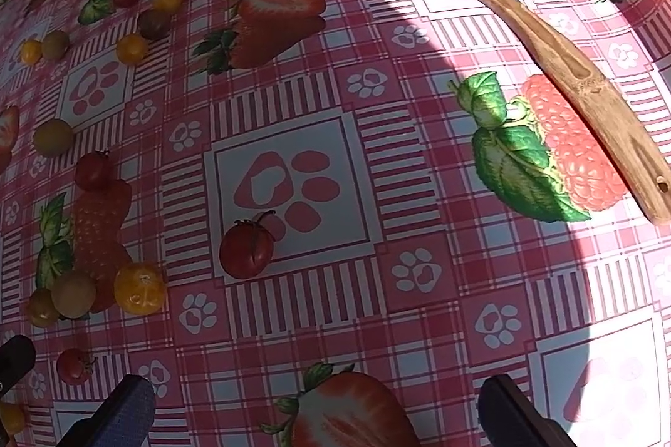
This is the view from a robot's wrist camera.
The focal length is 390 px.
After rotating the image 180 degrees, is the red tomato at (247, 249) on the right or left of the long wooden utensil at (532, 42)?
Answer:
right
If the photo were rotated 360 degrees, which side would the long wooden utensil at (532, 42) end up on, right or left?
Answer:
right
